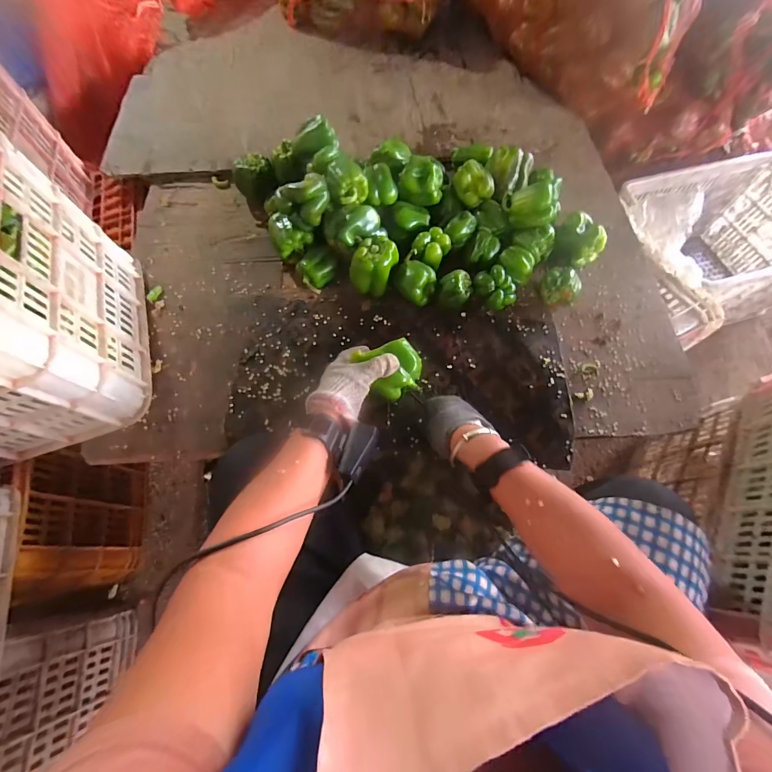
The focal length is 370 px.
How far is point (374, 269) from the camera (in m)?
0.623
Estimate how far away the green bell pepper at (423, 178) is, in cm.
68.1
